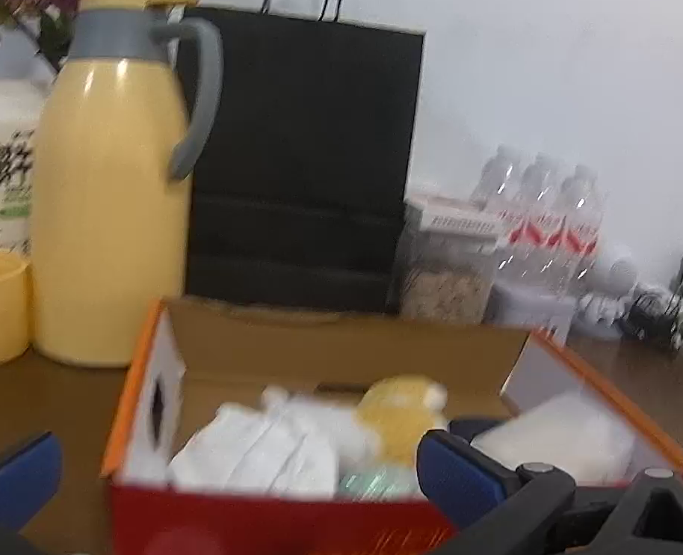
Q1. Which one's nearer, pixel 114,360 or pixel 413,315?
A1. Pixel 114,360

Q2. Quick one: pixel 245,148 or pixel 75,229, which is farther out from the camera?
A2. Pixel 245,148

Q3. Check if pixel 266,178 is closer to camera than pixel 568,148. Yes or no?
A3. Yes

